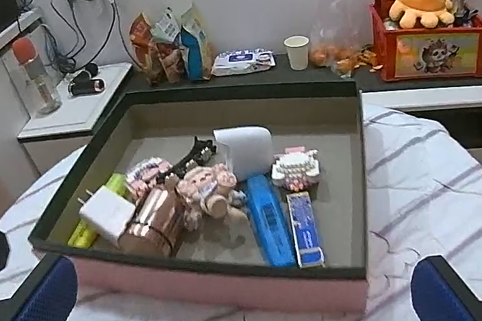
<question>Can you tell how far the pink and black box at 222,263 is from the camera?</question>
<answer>Estimated at 265 mm.</answer>
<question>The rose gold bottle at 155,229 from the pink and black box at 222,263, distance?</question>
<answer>About 81 mm.</answer>
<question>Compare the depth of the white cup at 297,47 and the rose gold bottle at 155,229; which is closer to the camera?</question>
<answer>I'd say the rose gold bottle.</answer>
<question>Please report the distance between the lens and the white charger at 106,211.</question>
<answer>Roughly 358 mm from the viewpoint.</answer>
